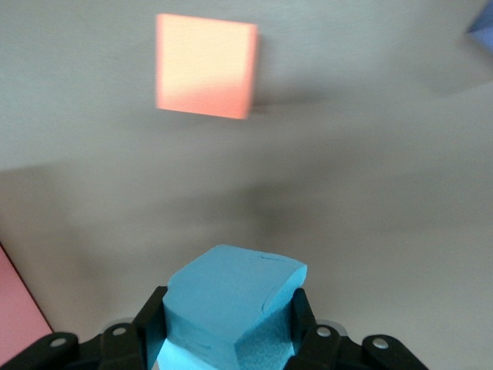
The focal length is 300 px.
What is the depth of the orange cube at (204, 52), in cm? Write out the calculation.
Physical size ≈ 6.1 cm
Edge pixels: (198, 113), (209, 18)
Apparent size = sqrt((209 - 198)^2 + (113 - 18)^2) = 96 px
Depth = focal length * physical size / apparent size = 300 * 6.1 / 96 = 19.1 cm
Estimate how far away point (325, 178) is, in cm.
28.6
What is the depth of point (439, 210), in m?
0.290
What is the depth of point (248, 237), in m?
0.317
